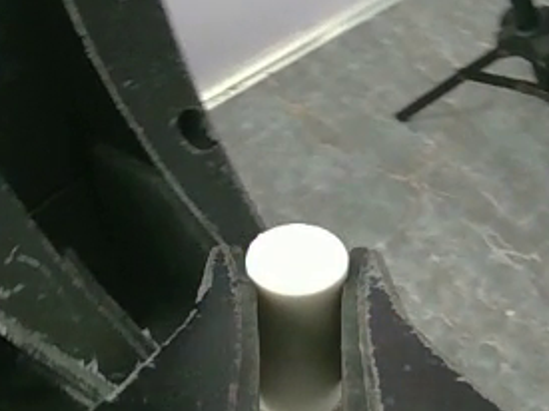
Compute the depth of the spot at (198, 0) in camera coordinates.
730 millimetres
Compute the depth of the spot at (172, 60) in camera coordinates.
168 millimetres
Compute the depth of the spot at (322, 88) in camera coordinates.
661 millimetres
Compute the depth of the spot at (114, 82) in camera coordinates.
160 millimetres
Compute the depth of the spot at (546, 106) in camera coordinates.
562 millimetres
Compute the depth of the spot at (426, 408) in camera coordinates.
81 millimetres
